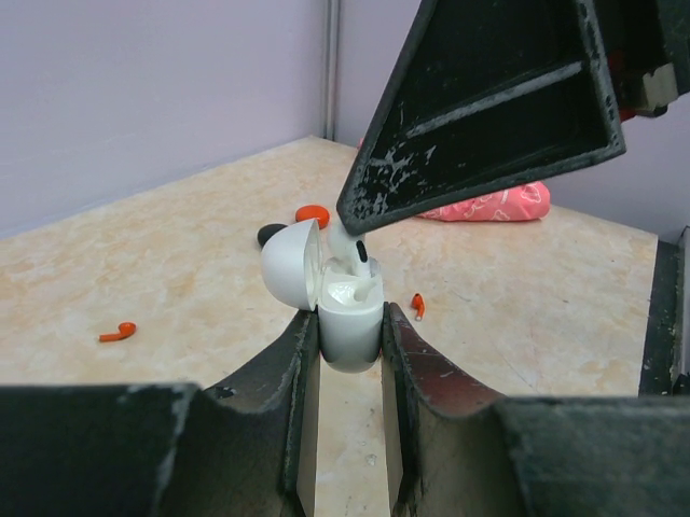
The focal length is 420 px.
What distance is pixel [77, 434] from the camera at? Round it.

0.03 m

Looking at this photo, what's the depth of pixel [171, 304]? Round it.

0.45 m

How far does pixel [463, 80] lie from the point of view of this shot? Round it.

0.12 m

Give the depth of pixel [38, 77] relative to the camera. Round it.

0.51 m

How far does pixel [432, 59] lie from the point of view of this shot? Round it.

0.11 m

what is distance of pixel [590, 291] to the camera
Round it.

0.52 m

